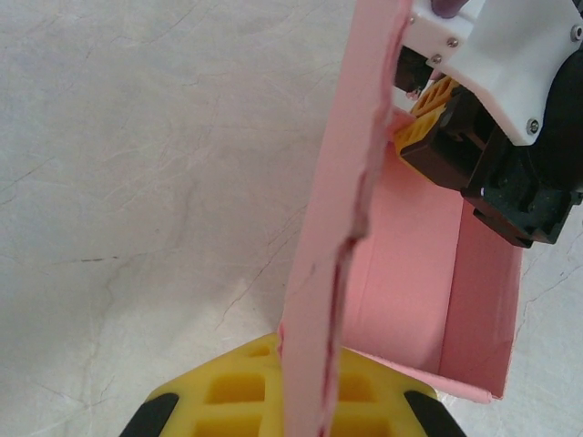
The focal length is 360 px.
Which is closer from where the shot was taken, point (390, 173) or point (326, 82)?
point (390, 173)

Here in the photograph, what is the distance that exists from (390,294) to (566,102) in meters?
0.124

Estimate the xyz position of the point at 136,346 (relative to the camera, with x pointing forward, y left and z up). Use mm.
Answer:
(177, 75, -63)

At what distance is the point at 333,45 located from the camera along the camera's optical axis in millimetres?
267

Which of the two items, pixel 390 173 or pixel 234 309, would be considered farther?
pixel 390 173

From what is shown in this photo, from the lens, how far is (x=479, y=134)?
0.149 m

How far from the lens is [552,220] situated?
155mm

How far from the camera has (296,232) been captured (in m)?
0.216

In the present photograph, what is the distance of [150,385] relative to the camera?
173 mm

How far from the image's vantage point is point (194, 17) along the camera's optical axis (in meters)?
0.242

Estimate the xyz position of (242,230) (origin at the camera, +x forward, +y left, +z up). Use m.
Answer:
(0.208, 0.025, -0.006)

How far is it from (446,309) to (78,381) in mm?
202

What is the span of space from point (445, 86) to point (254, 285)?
14.2 cm

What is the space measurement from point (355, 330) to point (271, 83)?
0.549 ft

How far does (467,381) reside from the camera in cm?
18.9

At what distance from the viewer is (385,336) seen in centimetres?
20.2

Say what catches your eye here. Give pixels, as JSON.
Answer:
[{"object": "paper box", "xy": [342, 228]}]

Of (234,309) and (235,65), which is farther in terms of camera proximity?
(235,65)
